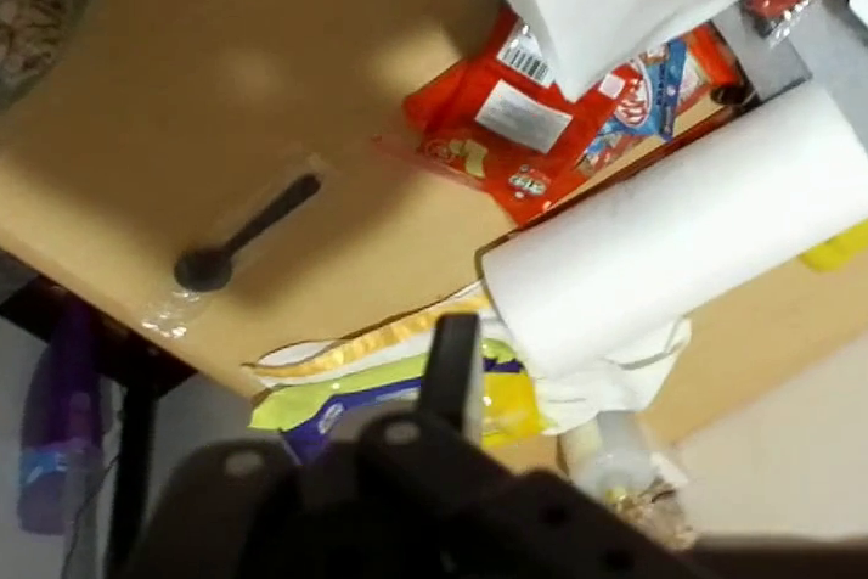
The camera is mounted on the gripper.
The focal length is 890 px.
If the paper roll were pushed sideways until it fit snugly against the green packet at pixel 3,6, which way would it travel in the photo, right or left?
Answer:
left
Would the paper roll have to move leftward in the picture to reach its centre?
Answer:
yes
In standard image coordinates, where y grows downward, which of the green packet at pixel 3,6 or the paper roll has the larger y value?
Answer:
the paper roll
Scanning this photo from top to bottom, which do you reach first, the paper roll or the green packet at pixel 3,6?
Answer:
the green packet
